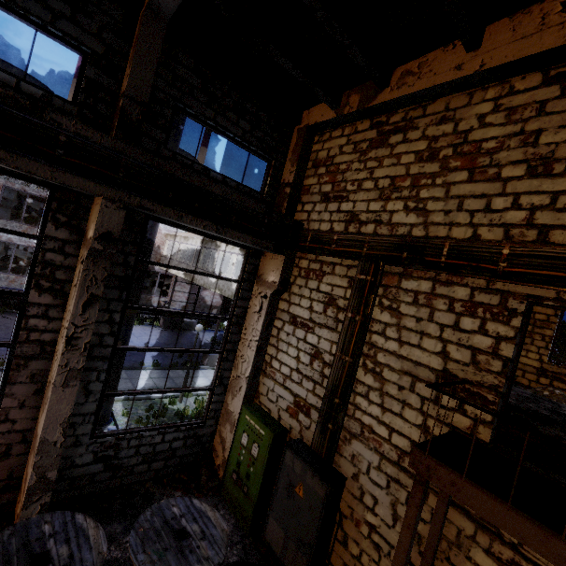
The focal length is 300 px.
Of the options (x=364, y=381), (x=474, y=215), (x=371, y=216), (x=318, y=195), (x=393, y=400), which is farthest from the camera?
(x=318, y=195)

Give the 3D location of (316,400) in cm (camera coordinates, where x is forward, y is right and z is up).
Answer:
(682, 75, -265)

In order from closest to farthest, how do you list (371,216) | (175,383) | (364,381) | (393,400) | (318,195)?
(393,400), (364,381), (371,216), (318,195), (175,383)

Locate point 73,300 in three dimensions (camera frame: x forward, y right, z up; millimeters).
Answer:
(5323, -3784, -310)

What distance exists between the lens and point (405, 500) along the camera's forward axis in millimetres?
5108

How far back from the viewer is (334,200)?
748 centimetres

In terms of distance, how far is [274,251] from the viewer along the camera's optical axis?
7643 millimetres

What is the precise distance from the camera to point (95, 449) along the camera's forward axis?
6.67m

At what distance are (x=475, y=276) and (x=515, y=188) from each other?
1.50 m

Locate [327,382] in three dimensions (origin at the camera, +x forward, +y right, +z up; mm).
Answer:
(6595, 968, -2176)

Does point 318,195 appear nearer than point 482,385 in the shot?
No

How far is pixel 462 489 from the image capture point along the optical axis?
339 cm

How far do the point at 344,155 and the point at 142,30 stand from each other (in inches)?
191

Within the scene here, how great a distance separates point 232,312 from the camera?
8.38m

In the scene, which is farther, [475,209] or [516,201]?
[475,209]

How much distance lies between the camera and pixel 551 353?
11.1m

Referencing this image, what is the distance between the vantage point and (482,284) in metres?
4.84

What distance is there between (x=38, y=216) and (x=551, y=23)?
5448 cm

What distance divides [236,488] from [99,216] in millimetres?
6939

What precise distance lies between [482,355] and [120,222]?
21.0 feet

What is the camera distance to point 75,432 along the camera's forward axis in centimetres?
634

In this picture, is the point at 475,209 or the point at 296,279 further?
the point at 296,279

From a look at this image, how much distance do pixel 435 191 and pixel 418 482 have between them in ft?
15.6
